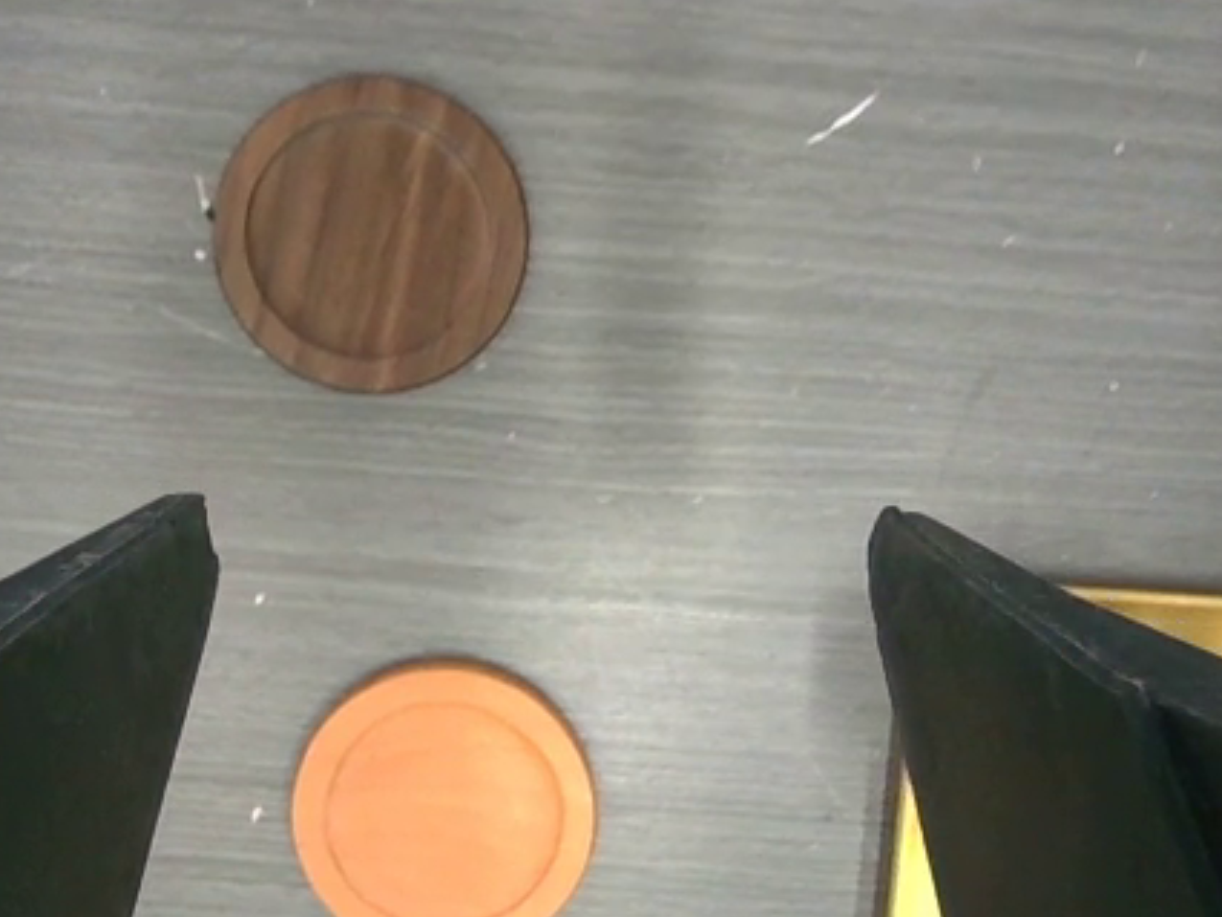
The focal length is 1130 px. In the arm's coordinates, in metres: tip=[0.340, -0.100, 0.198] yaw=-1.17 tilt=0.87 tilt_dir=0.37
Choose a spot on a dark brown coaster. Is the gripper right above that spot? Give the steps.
Dark brown coaster: at (372, 219)
Going straight down, the gripper lands at: (516, 448)
Offset right in the picture ≈ -0.042 m
Offset up in the picture ≈ 0.065 m
Picture right, in the arm's axes = (cos(yaw), sin(yaw)) = (cos(-1.17), sin(-1.17)) = (0.390, -0.921)
Picture up, in the arm's axes = (-sin(yaw), cos(yaw)) = (0.921, 0.390)
Move = offset right * picture right + offset up * picture up = -0.042 * (0.390, -0.921) + 0.065 * (0.921, 0.390) = (0.043, 0.064) m
Target = tip + move = (0.340, -0.100) + (0.043, 0.064) = (0.383, -0.036) m
Distance to move = sqrt(0.043^2 + 0.064^2) = 0.077 m
Lined up (within 0.02 m)? 0.077 >= 0.02, so no
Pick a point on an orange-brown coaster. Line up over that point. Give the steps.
Orange-brown coaster: at (444, 794)
Going straight down, the gripper lands at: (516, 448)
Offset right in the picture ≈ -0.020 m
Offset up in the picture ≈ -0.101 m
Picture right, in the arm's axes = (cos(yaw), sin(yaw)) = (cos(-1.17), sin(-1.17)) = (0.390, -0.921)
Picture up, in the arm's axes = (-sin(yaw), cos(yaw)) = (0.921, 0.390)
Move = offset right * picture right + offset up * picture up = -0.020 * (0.390, -0.921) + (-0.101) * (0.921, 0.390) = (-0.101, -0.021) m
Target = tip + move = (0.340, -0.100) + (-0.101, -0.021) = (0.239, -0.121) m
Distance to move = sqrt((-0.101)^2 + (-0.021)^2) = 0.103 m
Lined up already (within 0.02 m)? 0.103 >= 0.02, so no
